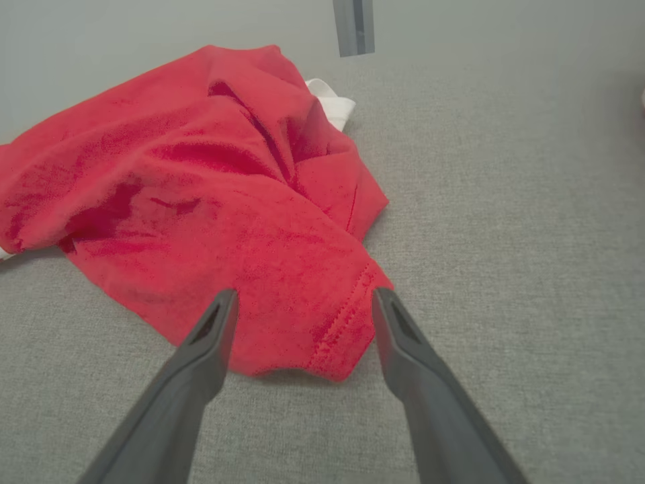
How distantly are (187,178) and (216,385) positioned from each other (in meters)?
0.101

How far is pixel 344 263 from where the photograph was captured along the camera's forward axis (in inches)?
5.39

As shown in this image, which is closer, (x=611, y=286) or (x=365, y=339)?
(x=365, y=339)

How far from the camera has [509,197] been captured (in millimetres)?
193

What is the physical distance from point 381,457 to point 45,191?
0.258 metres

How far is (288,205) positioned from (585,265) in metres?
0.143

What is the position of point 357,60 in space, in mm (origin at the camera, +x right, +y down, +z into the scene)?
(34, -184, 354)

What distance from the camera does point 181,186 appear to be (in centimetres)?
14.9

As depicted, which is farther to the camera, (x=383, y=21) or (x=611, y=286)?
(x=383, y=21)

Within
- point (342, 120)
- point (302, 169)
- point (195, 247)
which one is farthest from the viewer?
point (342, 120)

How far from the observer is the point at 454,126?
247mm

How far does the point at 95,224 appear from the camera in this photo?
0.186 meters

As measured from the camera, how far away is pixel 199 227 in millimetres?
149

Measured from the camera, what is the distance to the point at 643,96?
22.1 cm

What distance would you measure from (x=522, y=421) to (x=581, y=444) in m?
0.020

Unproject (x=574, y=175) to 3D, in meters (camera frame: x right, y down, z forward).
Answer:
(0.142, -0.037, 0.198)

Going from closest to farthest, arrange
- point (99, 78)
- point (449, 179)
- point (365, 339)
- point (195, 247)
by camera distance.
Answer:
1. point (365, 339)
2. point (195, 247)
3. point (449, 179)
4. point (99, 78)

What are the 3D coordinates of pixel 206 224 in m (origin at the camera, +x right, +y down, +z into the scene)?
(-0.052, -0.008, 0.147)

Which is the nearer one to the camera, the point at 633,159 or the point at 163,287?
the point at 163,287

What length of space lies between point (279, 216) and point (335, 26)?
2.055 ft

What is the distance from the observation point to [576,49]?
0.311 m

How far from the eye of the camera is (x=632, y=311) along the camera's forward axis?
0.477 feet

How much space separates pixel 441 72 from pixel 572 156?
14.7 centimetres
